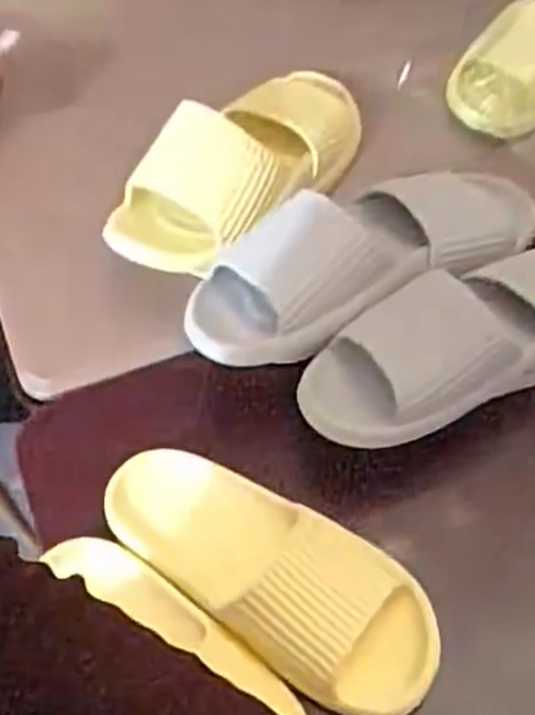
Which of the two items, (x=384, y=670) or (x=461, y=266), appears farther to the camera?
(x=461, y=266)

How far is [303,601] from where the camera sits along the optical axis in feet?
1.616

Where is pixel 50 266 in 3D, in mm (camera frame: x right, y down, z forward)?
(-257, -104, 1077)

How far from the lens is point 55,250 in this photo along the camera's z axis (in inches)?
42.10

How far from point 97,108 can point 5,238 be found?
0.648 feet

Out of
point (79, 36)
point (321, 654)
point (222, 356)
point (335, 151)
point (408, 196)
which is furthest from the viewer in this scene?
point (79, 36)

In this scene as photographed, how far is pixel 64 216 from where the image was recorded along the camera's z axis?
1067 millimetres

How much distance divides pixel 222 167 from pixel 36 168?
0.452m

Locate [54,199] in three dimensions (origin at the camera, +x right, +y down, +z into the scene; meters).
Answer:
(-0.252, -0.183, 1.091)

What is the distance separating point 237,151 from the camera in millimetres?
710

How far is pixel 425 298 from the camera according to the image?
0.594m

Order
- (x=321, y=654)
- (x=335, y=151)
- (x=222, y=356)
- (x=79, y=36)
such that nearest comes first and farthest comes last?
(x=321, y=654) < (x=222, y=356) < (x=335, y=151) < (x=79, y=36)

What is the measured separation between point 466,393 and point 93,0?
672 mm

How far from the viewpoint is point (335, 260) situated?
621 millimetres

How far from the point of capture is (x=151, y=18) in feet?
3.398

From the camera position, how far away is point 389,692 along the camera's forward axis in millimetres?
484

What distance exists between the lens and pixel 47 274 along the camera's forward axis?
1079 mm

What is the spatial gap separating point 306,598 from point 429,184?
0.375 metres

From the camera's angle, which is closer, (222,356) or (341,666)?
(341,666)

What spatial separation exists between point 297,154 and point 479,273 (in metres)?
0.201

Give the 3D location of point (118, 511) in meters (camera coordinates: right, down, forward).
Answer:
(-0.102, 0.107, 0.581)

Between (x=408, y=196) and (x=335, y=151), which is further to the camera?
(x=335, y=151)

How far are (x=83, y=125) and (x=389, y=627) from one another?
0.810m
